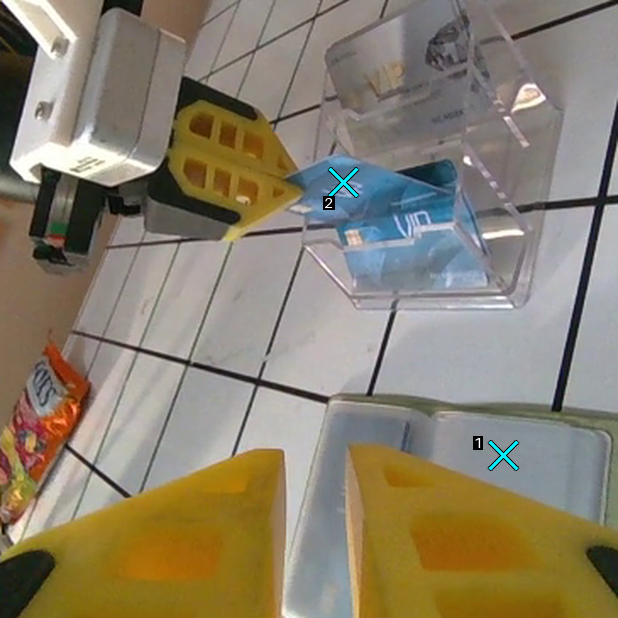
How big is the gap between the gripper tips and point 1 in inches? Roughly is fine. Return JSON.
{"result_in": 6}
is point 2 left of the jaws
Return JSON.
{"result": false}
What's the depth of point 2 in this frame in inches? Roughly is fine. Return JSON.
{"result_in": 11}
